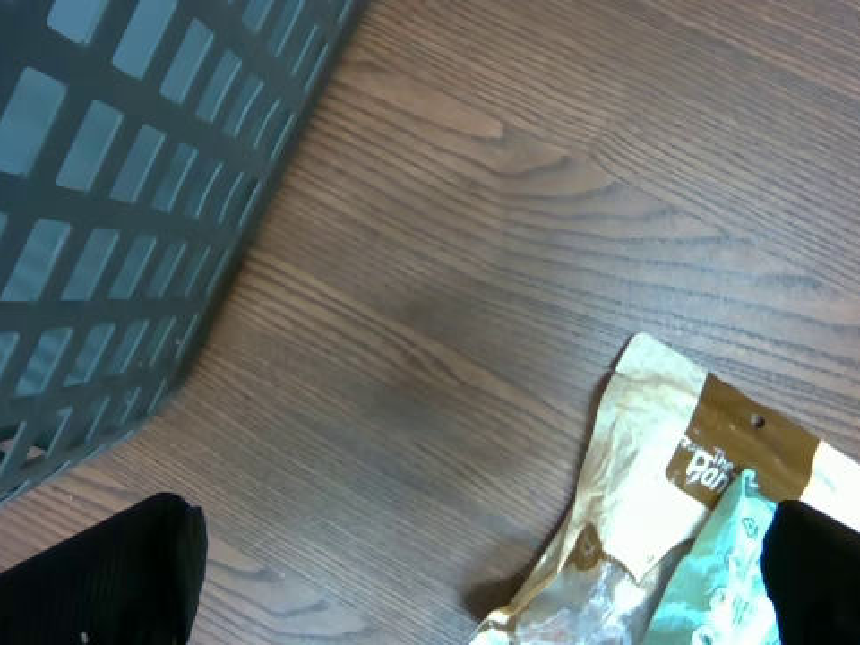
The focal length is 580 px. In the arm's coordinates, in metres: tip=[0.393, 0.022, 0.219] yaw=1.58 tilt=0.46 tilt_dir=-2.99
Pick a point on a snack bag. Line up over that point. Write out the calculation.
Snack bag: pixel (683, 432)
Spot straight below the gripper: (499, 386)
Offset right in the image ~ 0.092 m
Offset up in the image ~ -0.019 m
Image right, in the arm's axes = (cos(yaw), sin(yaw)) = (cos(1.58), sin(1.58)) = (-0.009, 1.000)
Image up, in the arm's axes = (-sin(yaw), cos(yaw)) = (-1.000, -0.009)
Move = offset right * image right + offset up * image up = 0.092 * (-0.009, 1.000) + (-0.019) * (-1.000, -0.009) = (0.018, 0.092) m
Goal = tip + move = (0.393, 0.022) + (0.018, 0.092) = (0.411, 0.114) m
Length of the move = sqrt(0.018**2 + 0.092**2) = 0.094 m
Lined up before the move (within 0.02 m)? 0.094 >= 0.02, so no
